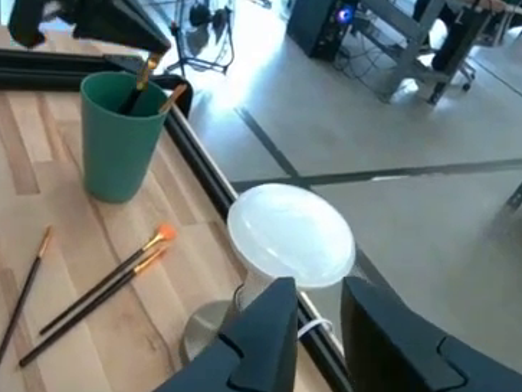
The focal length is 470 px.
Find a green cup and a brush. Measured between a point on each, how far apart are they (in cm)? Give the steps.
Green cup: at (126, 147), depth: about 46.7 cm
Brush: at (136, 97), depth: about 49.3 cm
Difference in the image plane: about 5.7 cm
Depth difference = 49.3 - 46.7 = 2.6 cm
Distance = sqrt(difference in the image plane^2 + depth difference^2) = sqrt(5.7^2 + 2.6^2) = 6.3 cm
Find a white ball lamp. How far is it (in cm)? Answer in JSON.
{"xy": [289, 237], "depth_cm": 31.6}
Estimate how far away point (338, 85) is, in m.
3.356
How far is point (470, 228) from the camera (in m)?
2.487
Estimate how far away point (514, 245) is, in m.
2.511
